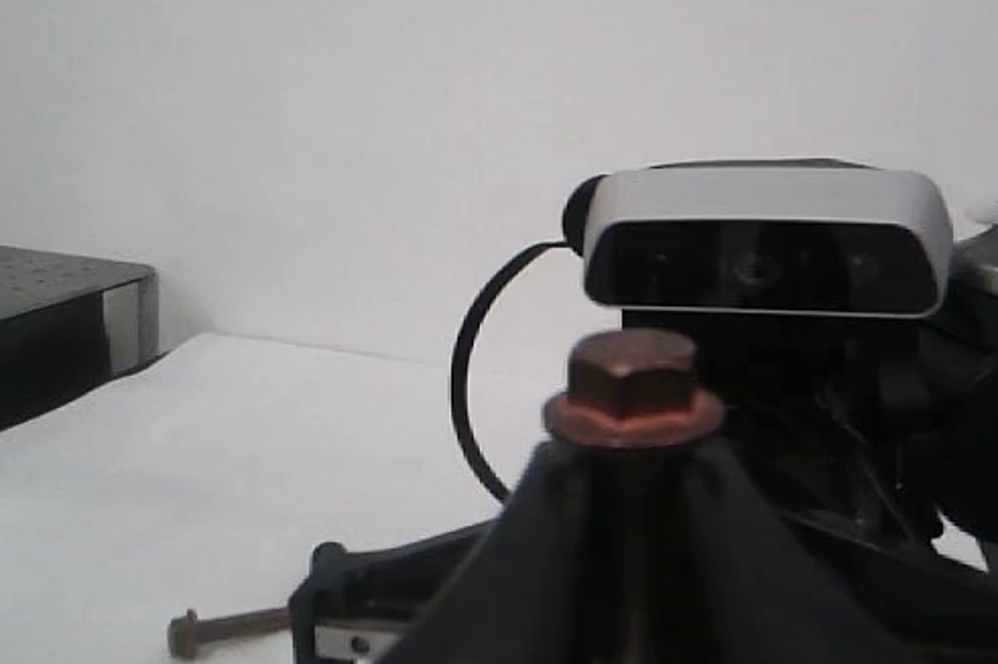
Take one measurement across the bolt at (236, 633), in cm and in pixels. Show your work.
True size ~ 4.5 cm
Opposite edges: (167, 635), (275, 632)
Size in pixels = sqrt((275 - 167)**2 + (635 - 632)**2) = 108 px
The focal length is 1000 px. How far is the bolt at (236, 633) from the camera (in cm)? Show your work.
Depth = focal length * true size / size in pixels = 1000 * 4.5 / 108 = 41.7 cm
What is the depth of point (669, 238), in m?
0.204
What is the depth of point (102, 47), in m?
0.823
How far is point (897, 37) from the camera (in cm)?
70.8
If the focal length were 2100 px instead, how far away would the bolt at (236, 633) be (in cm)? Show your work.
Depth = focal length * true size / size in pixels = 2100 * 4.5 / 108 = 87.5 cm
